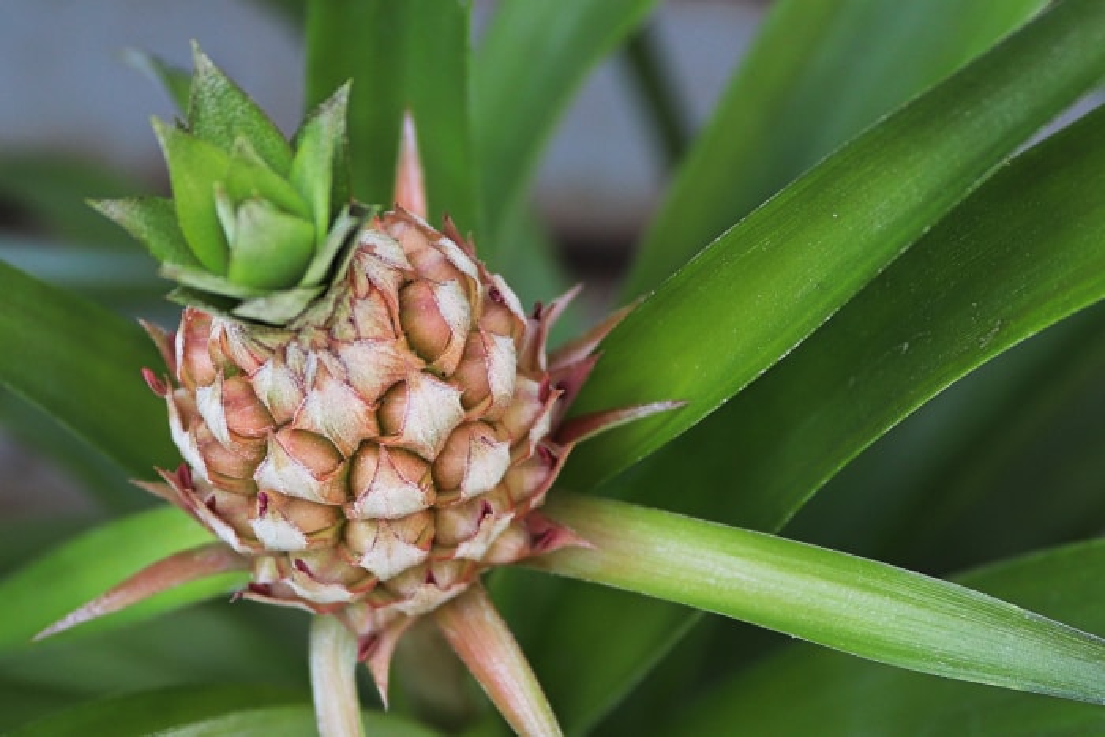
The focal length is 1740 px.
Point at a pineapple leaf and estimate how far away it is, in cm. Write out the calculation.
Pixel: (324, 160)
Edge pixels: (318, 242), (341, 86)
Size in pixels = √((341 − 318)² + (242 − 86)²) = 158 px
Actual size ≈ 3.3 cm
Distance = focal length × actual size / size in pixels = 1740 × 3.3 / 158 = 36.3 cm
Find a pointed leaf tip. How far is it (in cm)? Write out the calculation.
Pixel: (152, 583)
Edge pixels: (33, 638), (231, 549)
Size in pixels = √((231 − 33)² + (638 − 549)²) = 217 px
Actual size ≈ 5.1 cm
Distance = focal length × actual size / size in pixels = 1740 × 5.1 / 217 = 40.9 cm
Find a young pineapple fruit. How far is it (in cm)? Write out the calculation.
Pixel: (344, 373)
Edge pixels: (198, 51), (463, 591)
Size in pixels = √((463 − 198)² + (591 − 51)²) = 602 px
Actual size ≈ 12.9 cm
Distance = focal length × actual size / size in pixels = 1740 × 12.9 / 602 = 37.3 cm
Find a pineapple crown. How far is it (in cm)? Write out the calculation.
Pixel: (248, 202)
Edge pixels: (194, 44), (267, 322)
Size in pixels = √((267 − 194)² + (322 − 44)²) = 287 px
Actual size ≈ 5.9 cm
Distance = focal length × actual size / size in pixels = 1740 × 5.9 / 287 = 35.8 cm
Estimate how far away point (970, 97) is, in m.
0.381
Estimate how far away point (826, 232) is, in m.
0.384
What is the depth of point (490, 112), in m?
0.545
